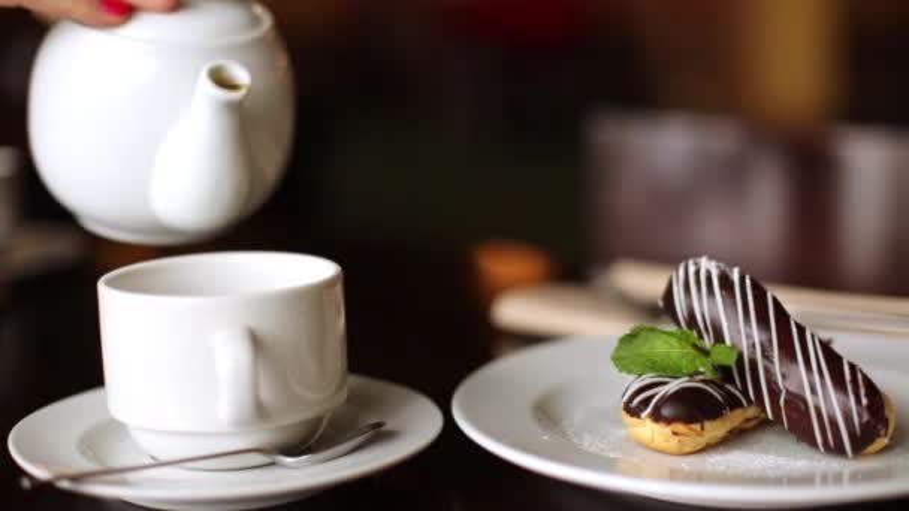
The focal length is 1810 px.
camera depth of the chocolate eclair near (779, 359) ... 64.0 cm
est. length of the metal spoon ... 12.6 cm
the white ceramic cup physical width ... 8.1 cm
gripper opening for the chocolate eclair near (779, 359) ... 3.2 cm
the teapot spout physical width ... 3.6 cm
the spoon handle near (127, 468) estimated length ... 7.8 cm
